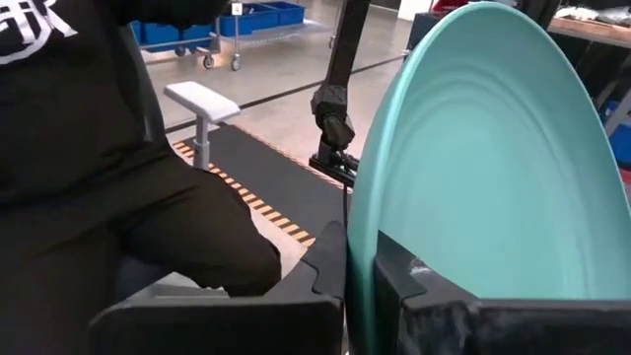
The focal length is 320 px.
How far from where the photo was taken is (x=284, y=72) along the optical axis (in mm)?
3504

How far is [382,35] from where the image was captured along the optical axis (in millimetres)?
4803

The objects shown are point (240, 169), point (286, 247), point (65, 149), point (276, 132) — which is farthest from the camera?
point (276, 132)

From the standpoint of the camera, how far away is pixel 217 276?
61.6cm

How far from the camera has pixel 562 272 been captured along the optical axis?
0.584 feet

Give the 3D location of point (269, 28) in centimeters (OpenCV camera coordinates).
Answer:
(-58.5, -185.3, 388.7)

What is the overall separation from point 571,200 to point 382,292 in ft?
0.59

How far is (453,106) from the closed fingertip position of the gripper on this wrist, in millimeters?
86

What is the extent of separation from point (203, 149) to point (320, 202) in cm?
98.4

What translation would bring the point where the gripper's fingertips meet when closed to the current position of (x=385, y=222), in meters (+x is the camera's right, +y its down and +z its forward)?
(0.016, -0.001, 0.015)

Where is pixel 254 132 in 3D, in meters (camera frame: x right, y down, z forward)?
(-0.469, -0.343, 2.386)

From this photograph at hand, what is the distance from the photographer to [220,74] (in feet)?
10.68

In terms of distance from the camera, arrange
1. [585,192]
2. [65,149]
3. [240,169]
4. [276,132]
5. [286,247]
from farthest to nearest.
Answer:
1. [276,132]
2. [240,169]
3. [286,247]
4. [65,149]
5. [585,192]

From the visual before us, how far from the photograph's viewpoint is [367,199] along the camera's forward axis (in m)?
0.09

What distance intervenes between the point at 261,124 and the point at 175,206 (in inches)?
77.29

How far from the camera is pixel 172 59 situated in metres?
3.38

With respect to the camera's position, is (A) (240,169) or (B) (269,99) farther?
(B) (269,99)

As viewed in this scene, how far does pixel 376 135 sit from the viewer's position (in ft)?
0.31

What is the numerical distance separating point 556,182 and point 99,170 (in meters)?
0.64

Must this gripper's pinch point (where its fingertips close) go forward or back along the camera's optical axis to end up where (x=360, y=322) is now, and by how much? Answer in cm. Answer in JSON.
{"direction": "back", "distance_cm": 3.0}

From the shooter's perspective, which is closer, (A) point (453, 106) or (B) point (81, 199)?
(A) point (453, 106)

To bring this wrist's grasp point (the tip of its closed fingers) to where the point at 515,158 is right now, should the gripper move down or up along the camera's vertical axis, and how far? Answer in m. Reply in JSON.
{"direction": "up", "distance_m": 0.029}

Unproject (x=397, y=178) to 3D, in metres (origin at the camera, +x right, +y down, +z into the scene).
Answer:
(0.034, 0.000, 0.131)

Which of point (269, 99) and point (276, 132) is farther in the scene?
point (269, 99)

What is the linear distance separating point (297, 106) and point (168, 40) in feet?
4.97

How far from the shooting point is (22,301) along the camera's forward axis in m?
0.42

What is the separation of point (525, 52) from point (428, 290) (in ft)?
0.52
